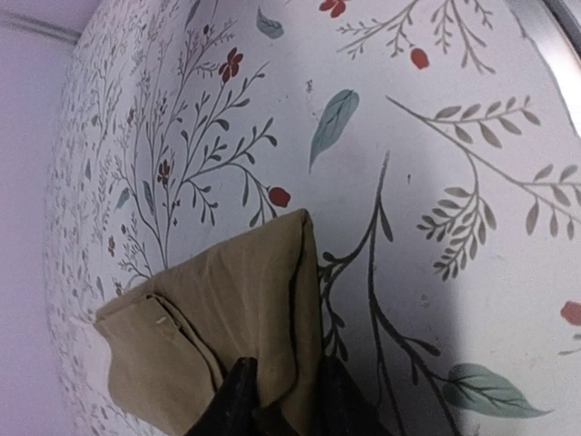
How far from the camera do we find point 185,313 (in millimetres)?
134

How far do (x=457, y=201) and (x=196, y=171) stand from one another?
0.120m

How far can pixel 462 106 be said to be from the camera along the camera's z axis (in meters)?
0.076

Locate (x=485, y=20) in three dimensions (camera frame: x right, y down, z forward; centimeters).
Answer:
(6.2, -6.0, 7.0)

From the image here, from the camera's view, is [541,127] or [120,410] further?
[120,410]

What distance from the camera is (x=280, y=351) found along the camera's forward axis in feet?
0.279

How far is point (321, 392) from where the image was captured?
6.9 centimetres

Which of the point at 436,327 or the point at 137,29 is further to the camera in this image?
the point at 137,29

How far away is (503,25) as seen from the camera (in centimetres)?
6.7

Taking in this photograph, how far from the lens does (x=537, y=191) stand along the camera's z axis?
0.204ft

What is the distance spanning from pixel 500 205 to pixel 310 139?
67mm

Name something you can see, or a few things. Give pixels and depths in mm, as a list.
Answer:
- tan underwear [218,318]: 120 mm

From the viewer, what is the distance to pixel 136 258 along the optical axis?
7.34 inches

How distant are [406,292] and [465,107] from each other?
5.6 cm

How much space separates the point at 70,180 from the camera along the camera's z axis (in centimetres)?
34.2

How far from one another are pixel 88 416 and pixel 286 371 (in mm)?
401

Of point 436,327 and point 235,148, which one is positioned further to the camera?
point 235,148

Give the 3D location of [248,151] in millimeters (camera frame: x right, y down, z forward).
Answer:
(-17, -26, 128)
